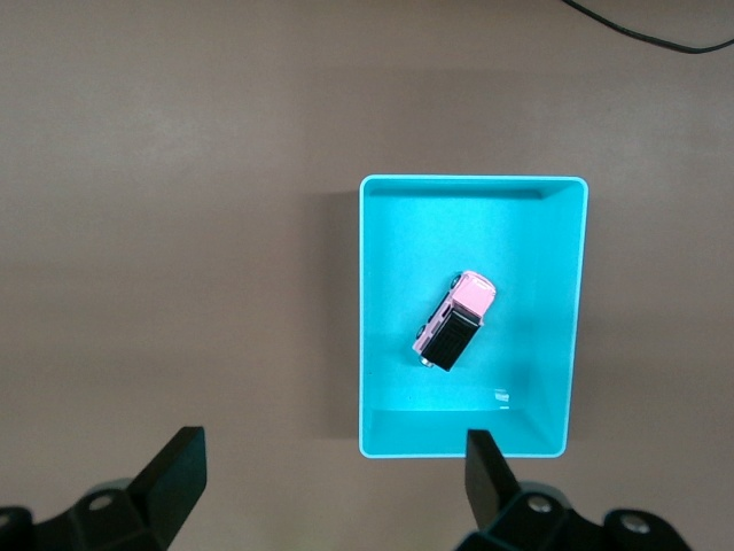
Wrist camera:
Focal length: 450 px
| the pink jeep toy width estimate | 5 cm |
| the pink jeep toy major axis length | 13 cm |
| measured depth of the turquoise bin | 57 cm |
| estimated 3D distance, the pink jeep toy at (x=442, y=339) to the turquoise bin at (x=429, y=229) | 14 cm |
